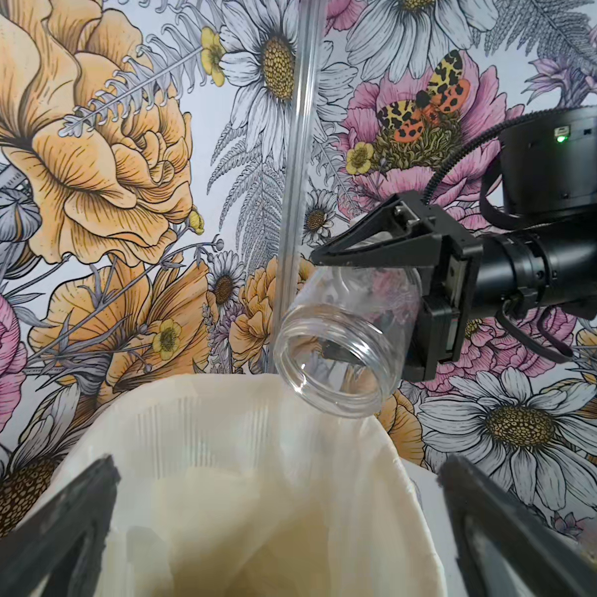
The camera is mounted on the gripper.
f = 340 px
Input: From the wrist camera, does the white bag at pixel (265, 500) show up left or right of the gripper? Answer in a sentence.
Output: With respect to the fingers, the white bag at pixel (265, 500) is located on the left.
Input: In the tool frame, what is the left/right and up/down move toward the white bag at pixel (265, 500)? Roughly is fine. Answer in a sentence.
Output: In the gripper's own frame, pointing the fingers straight at the white bag at pixel (265, 500) calls for a shift of 2 cm to the left and 28 cm down.
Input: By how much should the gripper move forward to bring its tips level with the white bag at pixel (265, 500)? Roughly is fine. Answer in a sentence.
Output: The gripper's remaining advance to be level with the white bag at pixel (265, 500) is 17 cm.
